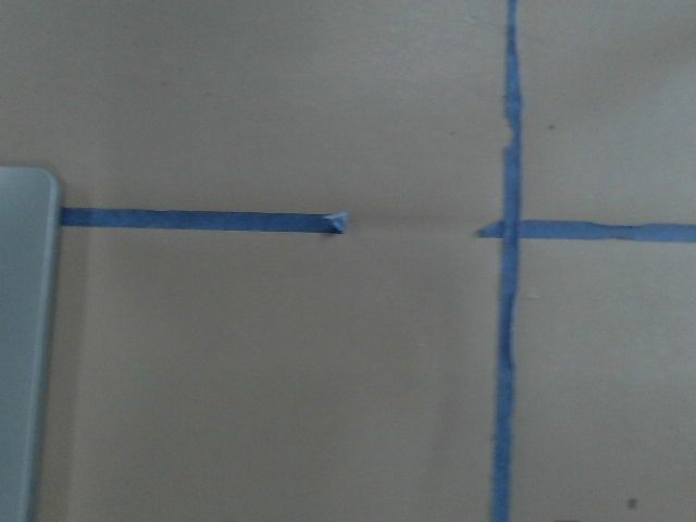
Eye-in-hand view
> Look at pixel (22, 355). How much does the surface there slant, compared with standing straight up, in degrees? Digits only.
89
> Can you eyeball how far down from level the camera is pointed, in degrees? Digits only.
87
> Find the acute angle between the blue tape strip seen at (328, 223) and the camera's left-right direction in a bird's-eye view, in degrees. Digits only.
1
